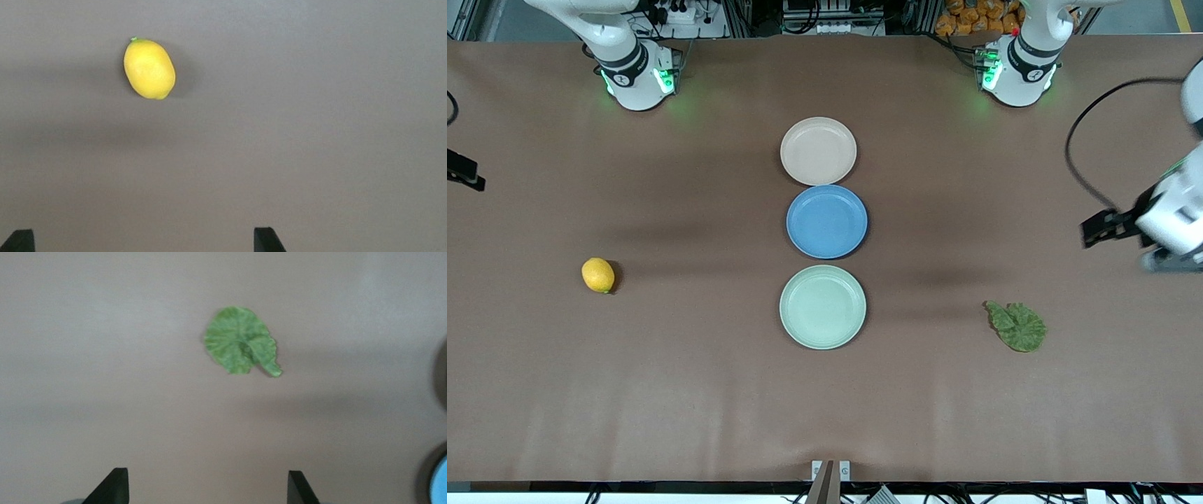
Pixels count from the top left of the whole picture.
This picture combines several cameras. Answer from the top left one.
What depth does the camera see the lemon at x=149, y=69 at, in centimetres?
51.3
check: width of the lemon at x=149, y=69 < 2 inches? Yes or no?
No.
